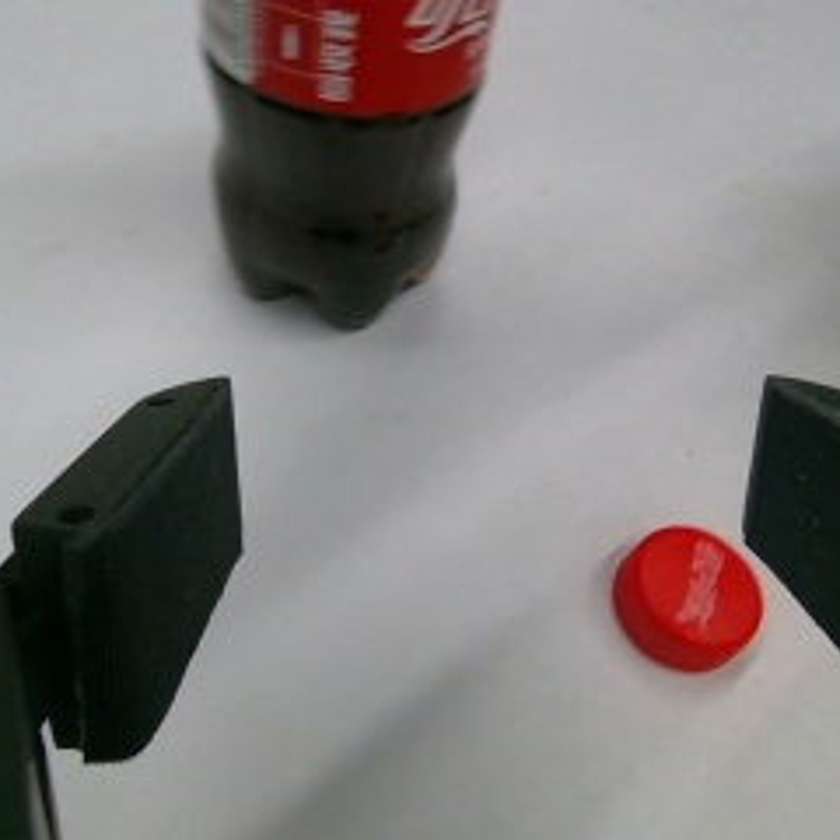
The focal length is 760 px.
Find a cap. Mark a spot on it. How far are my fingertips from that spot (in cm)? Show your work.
Where the fingertips would meet: pixel (512, 434), depth ≈ 11.2 cm
Cap: pixel (691, 596), depth ≈ 16.0 cm
Ahead = object depth − fingertip depth = 16.0 − 11.2 = 4.8 cm
Right of the fingertips ≈ 4.2 cm
Down from the fingertips ≈ 3.5 cm
Distance = √(ahead² + right² + down²) = √(4.8² + 4.2² + 3.5²) = 7.3 cm
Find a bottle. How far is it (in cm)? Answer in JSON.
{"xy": [341, 173], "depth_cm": 16.2}
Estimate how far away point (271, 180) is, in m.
0.167
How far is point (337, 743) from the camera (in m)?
0.142
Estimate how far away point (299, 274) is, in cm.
18.8
